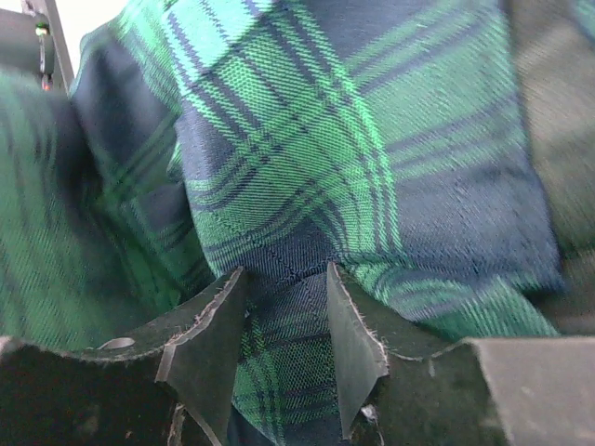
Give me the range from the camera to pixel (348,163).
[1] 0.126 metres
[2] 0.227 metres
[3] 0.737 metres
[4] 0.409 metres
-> 1
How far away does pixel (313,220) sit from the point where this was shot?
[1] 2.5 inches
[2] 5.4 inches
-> 2
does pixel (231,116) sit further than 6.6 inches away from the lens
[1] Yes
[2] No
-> 2
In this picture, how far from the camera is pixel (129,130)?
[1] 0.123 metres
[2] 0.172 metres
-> 2
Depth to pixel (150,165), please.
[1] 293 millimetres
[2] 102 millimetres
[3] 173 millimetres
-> 3
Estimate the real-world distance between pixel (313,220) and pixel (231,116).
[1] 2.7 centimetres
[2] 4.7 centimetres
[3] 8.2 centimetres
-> 2
